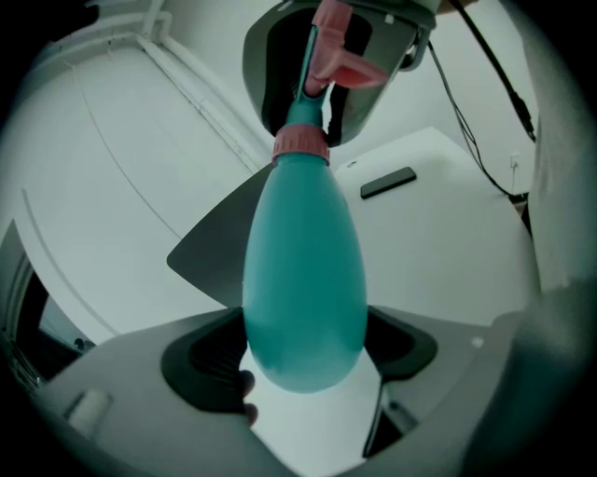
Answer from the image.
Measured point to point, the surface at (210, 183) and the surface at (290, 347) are 722mm apart.
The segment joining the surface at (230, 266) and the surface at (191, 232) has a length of 133mm.
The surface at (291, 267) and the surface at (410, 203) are 322mm apart.
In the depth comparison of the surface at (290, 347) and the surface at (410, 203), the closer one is the surface at (290, 347).
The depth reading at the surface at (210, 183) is 562mm.
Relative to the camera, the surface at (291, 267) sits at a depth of 63mm.
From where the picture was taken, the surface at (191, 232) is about 291mm away.
